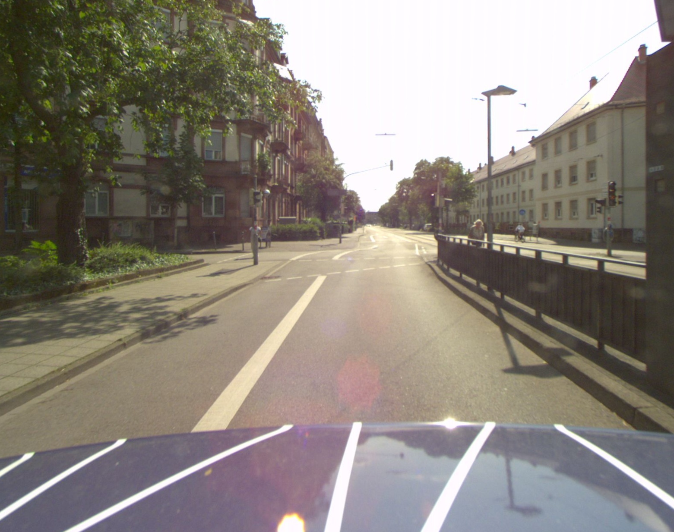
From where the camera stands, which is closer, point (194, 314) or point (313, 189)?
point (194, 314)

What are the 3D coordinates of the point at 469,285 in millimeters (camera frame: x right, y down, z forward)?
(3089, 448, 9088)

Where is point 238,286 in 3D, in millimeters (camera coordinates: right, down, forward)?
(-2648, 523, 11006)

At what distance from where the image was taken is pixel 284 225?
30.7m

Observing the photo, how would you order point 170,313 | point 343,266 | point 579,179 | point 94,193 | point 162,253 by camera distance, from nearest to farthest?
point 170,313 → point 94,193 → point 343,266 → point 162,253 → point 579,179

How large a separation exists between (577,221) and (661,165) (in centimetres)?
3479

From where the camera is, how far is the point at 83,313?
7.36 m

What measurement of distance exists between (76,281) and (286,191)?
2752cm

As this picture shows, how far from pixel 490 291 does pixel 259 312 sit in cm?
445

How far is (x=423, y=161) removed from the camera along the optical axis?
218ft

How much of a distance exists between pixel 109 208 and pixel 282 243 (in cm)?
1097

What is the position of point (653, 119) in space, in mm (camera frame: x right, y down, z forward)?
(2454, -1130, 2824)

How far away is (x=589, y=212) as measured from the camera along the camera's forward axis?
30.6 meters

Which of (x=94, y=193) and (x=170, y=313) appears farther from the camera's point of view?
(x=94, y=193)

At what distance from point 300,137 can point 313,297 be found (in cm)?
3837

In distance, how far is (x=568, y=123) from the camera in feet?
104

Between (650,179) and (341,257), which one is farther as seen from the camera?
(341,257)

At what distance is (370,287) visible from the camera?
33.5 ft

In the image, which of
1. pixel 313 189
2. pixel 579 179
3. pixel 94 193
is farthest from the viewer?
pixel 313 189

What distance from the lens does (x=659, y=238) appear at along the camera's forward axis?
2.86 m

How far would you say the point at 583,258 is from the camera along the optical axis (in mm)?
16972

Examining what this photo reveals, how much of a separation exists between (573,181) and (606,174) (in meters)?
4.98

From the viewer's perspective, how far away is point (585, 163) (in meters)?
30.5
